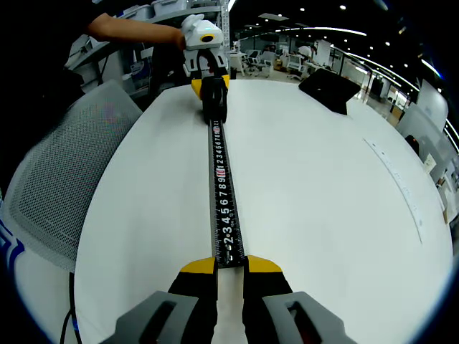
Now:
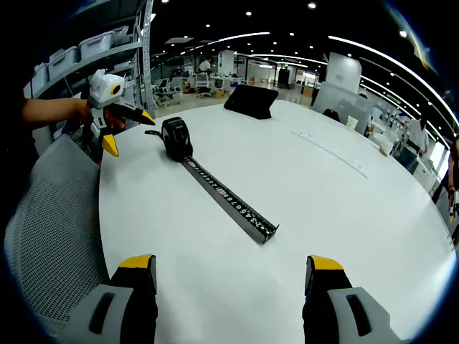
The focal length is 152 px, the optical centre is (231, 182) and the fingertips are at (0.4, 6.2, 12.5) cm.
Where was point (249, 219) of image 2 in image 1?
[223, 226]
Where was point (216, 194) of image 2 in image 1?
[212, 173]
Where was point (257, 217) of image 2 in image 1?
[235, 229]
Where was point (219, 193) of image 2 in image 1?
[216, 174]
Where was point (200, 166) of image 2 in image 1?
[223, 135]
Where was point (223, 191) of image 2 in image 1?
[223, 173]
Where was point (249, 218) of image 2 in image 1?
[223, 225]
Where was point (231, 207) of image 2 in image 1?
[214, 197]
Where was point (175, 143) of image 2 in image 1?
[210, 102]
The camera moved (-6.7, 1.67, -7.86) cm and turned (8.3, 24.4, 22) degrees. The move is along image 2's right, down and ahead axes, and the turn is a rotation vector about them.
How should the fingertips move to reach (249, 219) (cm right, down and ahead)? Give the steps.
Match in image 1: (223, 226)
Lens distortion: small
With the camera's turn undone = (223, 226) rotated by (-8.3, -24.4, -22) degrees = (177, 270)
Disparity in x = 177 − 249 = -72 px
Pixels from centre = 177 − 231 = -54 px
Depth = (focal length × move right − pixels from centre × move ahead) ÷ disparity = (152 × (-6.7) − (-54) × (-7.86)) ÷ (-72) = (-1018.4 − 424.44) ÷ (-72) = -1442.84 ÷ (-72) = 20.0 cm
Right of the camera ≈ 2.5 cm
Down from the camera ≈ 5.0 cm
From the fingertips = (right, down, depth) − fingertips = (2.5, 5.0, 20.0) − (0.4, 6.2, 12.5) = (2.1, -1.2, 7.5) cm
Would the fingertips close on that exact spot? no
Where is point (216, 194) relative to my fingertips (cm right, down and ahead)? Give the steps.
Match in image 1: (212, 173)
Lens distortion: small
With the camera's turn undone = (212, 173) rotated by (-8.3, -24.4, -22) degrees = (141, 218)
Disparity in x = 141 − 216 = -75 px
Pixels from centre = 141 − 231 = -90 px
Depth = (focal length × move right − pixels from centre × move ahead) ÷ disparity = (152 × (-6.7) − (-90) × (-7.86)) ÷ (-75) = (-1018.4 − 707.4) ÷ (-75) = -1725.8 ÷ (-75) = 23.0 cm
Right of the camera = (x − centre x) × depth ÷ focal length = (216 − 231) × 23.0 ÷ 152 = -2.3 cm
Down from the camera = (y − centre y) × depth ÷ focal length = (194 − 182) × 23.0 ÷ 152 = 1.8 cm
From the fingertips = (right, down, depth) − fingertips = (-2.3, 1.8, 23.0) − (0.4, 6.2, 12.5) = (-2.7, -4.4, 10.5) cm
Would the fingertips close on that exact spot? no
